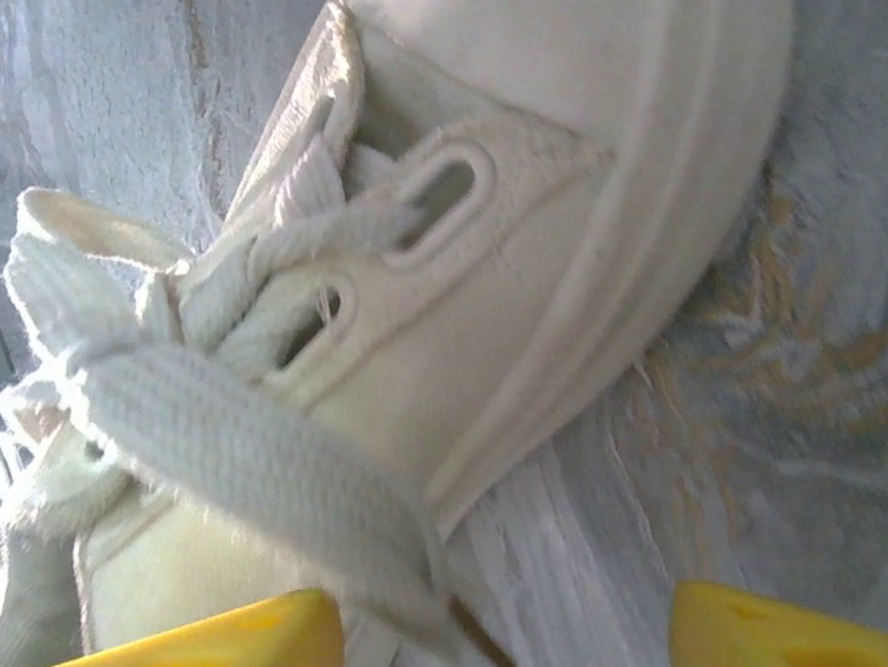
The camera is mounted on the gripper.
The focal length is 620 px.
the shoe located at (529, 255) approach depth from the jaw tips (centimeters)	2.8
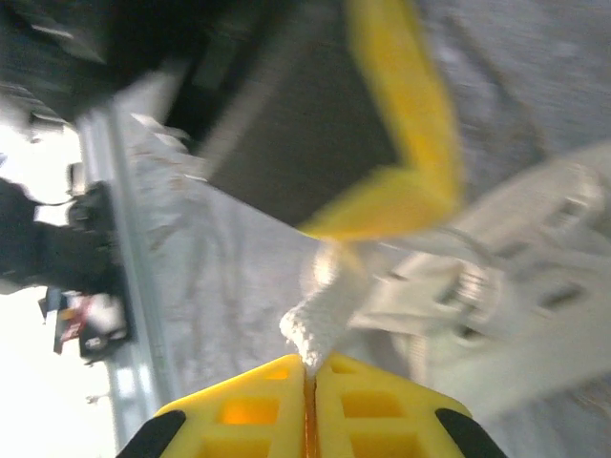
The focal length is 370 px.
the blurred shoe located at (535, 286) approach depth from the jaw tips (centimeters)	5.4
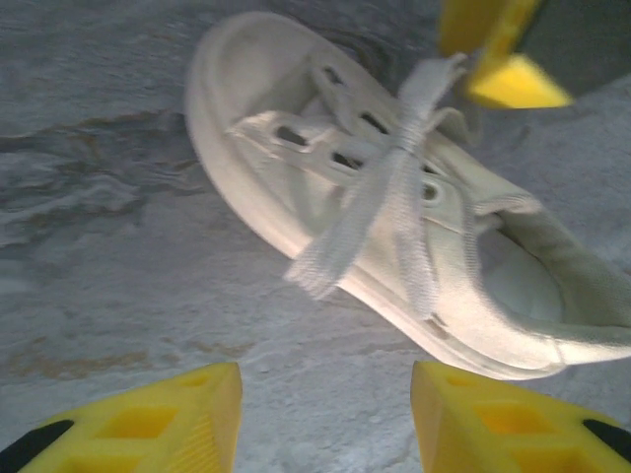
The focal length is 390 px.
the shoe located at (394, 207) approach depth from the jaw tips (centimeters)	7.5
